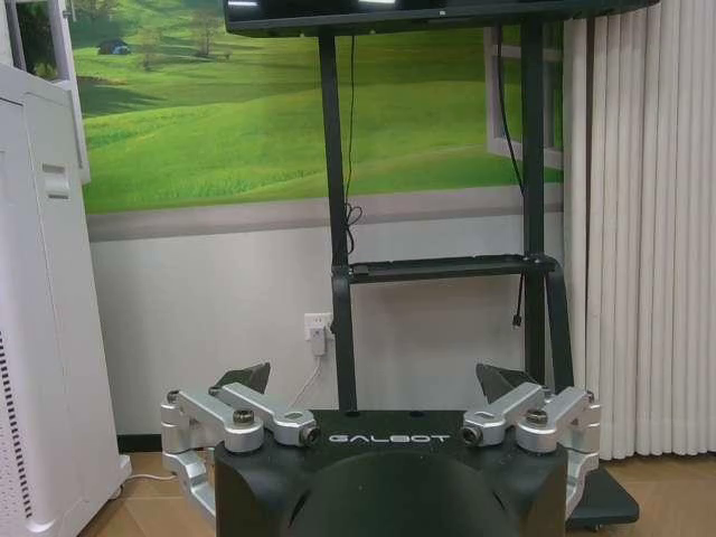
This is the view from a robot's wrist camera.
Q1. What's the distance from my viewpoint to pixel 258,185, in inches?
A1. About 50.4 in

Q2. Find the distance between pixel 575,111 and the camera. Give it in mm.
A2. About 1099 mm

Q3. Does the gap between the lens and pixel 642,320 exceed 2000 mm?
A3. No

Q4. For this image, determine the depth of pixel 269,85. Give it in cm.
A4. About 123.9 cm

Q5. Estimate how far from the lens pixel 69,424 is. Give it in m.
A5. About 0.971 m

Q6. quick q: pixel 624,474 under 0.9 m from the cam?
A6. No

